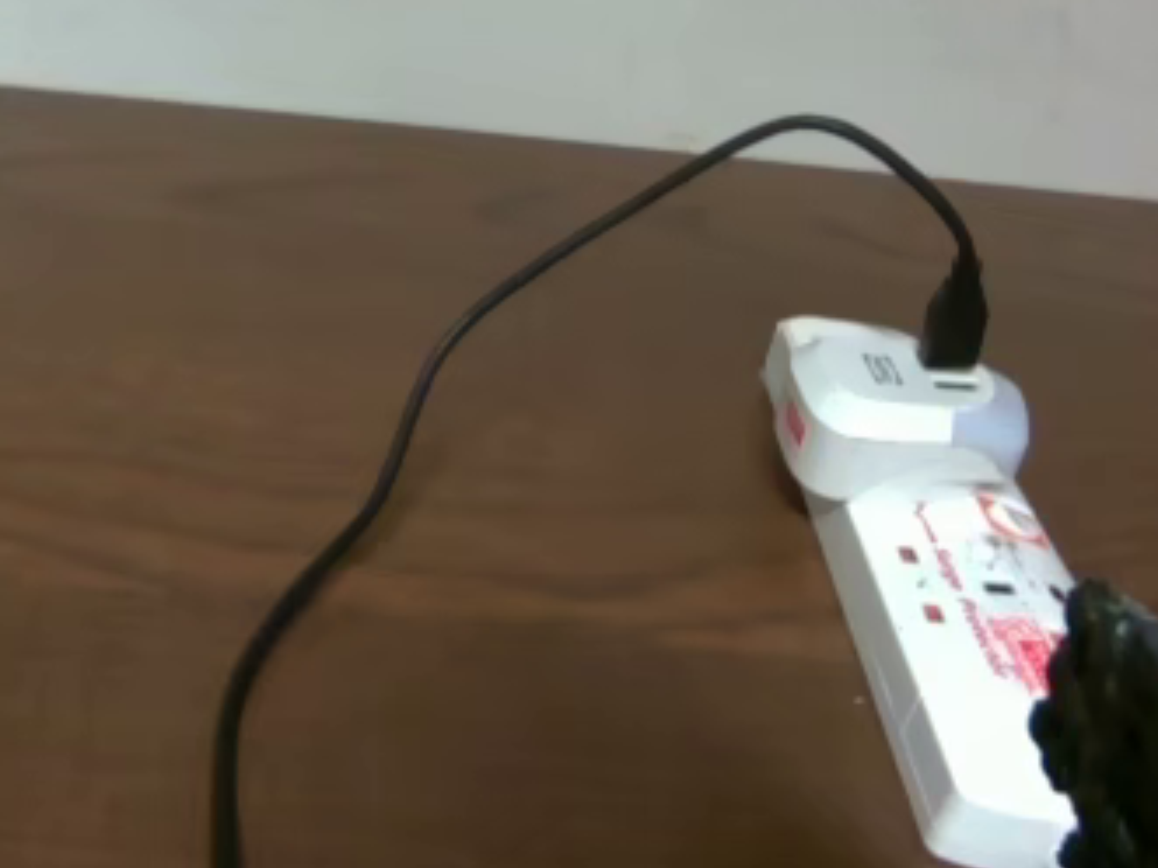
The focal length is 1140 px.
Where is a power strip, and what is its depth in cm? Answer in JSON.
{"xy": [960, 628], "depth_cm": 29.8}
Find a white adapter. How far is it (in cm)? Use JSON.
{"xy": [869, 390], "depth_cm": 33.3}
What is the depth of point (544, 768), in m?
0.28
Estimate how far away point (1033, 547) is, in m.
0.33
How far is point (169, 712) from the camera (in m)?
0.28
